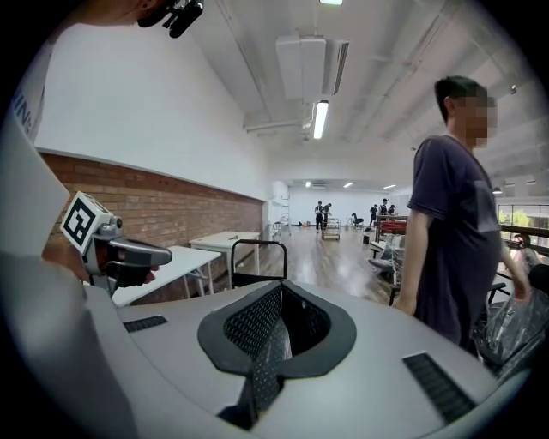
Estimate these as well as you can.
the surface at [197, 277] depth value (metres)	1.02
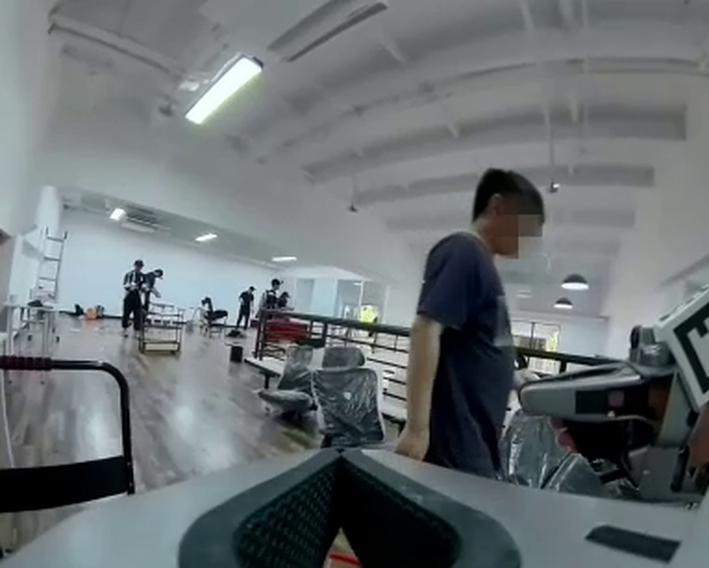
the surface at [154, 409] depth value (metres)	1.95
